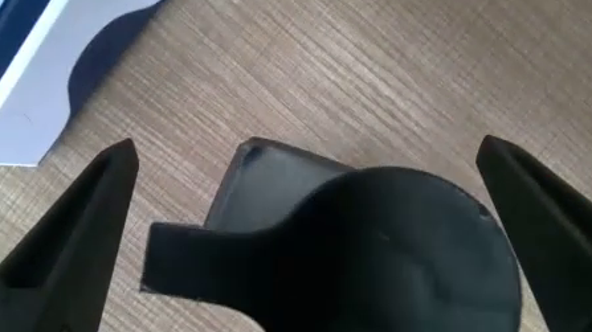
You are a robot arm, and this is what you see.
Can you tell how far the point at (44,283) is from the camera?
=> 0.072 metres
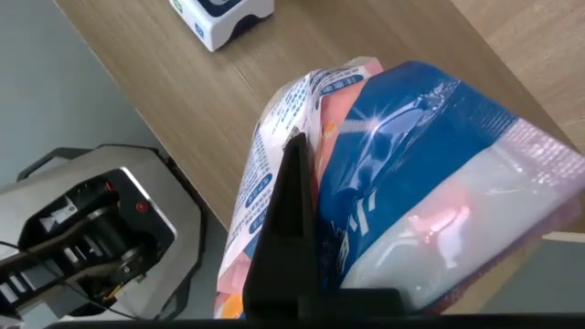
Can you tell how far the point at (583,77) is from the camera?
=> 0.369 metres
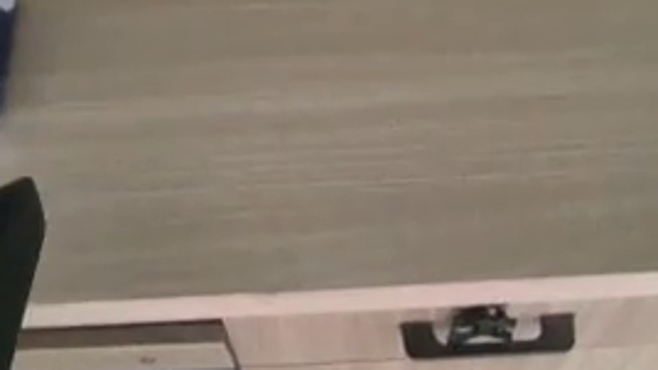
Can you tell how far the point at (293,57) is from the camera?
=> 0.504 metres
